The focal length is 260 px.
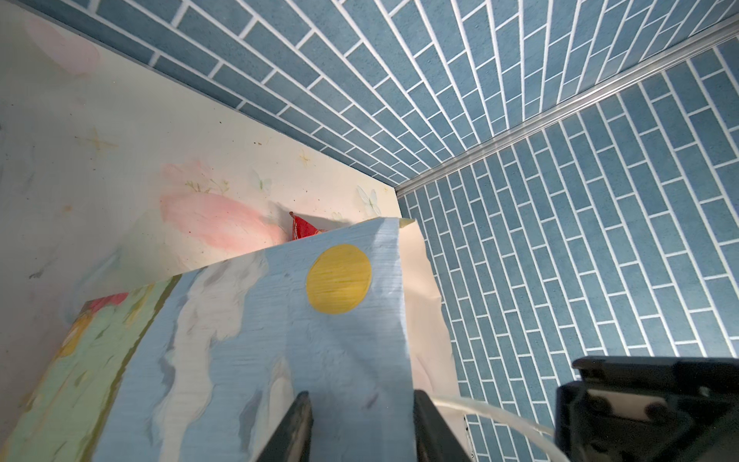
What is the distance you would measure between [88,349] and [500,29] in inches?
24.24

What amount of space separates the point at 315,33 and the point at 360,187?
0.376m

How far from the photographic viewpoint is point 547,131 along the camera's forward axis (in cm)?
72.8

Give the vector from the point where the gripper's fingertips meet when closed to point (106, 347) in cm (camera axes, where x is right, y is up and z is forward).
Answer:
(-15.9, -0.7, 6.6)

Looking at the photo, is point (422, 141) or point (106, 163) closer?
point (106, 163)

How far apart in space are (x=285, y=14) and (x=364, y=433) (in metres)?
0.404

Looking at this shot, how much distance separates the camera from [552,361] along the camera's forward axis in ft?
2.366

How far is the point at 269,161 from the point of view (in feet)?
1.473

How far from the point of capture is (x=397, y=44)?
1.291 feet

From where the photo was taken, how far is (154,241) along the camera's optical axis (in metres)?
0.279

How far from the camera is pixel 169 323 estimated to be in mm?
142

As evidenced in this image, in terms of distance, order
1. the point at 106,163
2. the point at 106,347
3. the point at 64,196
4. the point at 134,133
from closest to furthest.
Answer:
the point at 106,347
the point at 64,196
the point at 106,163
the point at 134,133

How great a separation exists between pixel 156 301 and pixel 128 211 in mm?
168

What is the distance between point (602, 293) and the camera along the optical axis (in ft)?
2.181

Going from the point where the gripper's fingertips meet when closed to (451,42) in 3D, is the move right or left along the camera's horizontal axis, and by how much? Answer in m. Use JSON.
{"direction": "right", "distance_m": 0.146}

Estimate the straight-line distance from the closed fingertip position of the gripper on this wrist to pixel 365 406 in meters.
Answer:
0.017

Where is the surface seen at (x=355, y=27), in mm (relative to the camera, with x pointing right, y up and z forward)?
(-7, 280, 350)

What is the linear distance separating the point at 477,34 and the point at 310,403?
533 millimetres

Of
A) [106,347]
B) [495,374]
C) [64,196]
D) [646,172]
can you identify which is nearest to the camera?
[106,347]

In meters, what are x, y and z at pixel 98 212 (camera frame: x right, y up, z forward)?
(-0.251, 0.032, 0.247)

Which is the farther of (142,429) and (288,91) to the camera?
(288,91)

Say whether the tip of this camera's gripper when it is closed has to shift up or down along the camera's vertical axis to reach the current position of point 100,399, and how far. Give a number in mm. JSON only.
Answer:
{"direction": "down", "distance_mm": 25}

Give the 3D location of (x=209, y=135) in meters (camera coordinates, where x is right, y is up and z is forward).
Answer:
(-0.215, 0.150, 0.368)

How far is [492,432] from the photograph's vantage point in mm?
796

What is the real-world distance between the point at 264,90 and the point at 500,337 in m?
0.853

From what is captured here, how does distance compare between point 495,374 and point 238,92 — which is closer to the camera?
point 238,92

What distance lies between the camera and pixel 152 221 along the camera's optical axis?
28.1 cm
